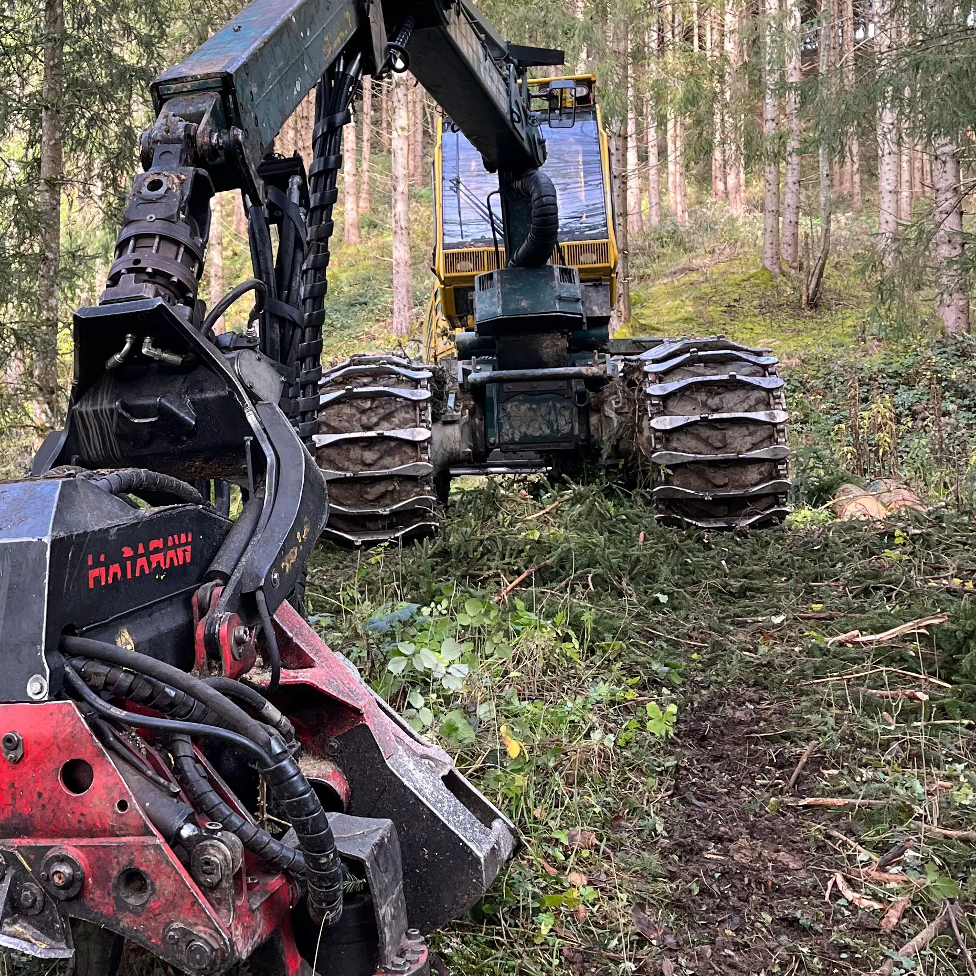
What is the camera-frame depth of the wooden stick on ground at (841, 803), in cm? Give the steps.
Opposite edges: (786, 802), (896, 802)
Actual size across the line of sight ≈ 40.0 cm
Apparent size = 896 - 786 = 110 px
Focal length ≈ 1190 px
Depth = focal length * actual size / apparent size = 1190 * 40.0 / 110 = 432.7 cm
